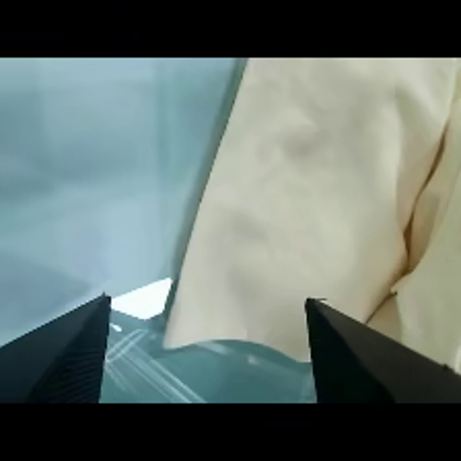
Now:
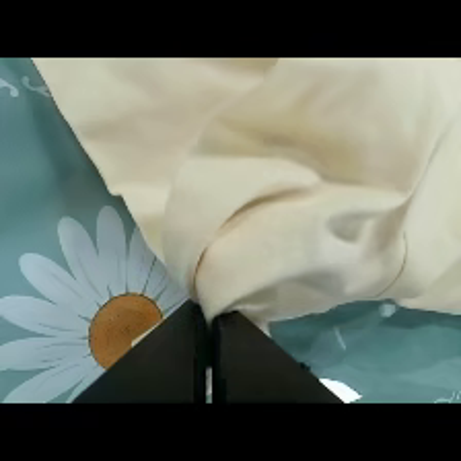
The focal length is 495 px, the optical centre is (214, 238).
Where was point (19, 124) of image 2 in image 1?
out of view
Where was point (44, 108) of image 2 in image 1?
out of view
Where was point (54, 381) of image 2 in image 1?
out of view
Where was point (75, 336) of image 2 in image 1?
out of view
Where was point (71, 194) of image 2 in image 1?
out of view
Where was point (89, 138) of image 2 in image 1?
out of view
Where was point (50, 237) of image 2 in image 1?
out of view
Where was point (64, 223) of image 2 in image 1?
out of view
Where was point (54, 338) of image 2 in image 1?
out of view
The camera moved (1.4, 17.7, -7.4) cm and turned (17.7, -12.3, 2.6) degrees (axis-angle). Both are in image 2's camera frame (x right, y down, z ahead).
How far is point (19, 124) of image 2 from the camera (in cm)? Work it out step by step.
In image 1: out of view, so can't triangulate
Depth ≈ 20.0 cm
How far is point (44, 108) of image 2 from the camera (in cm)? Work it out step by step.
In image 1: out of view, so can't triangulate
Depth ≈ 20.3 cm
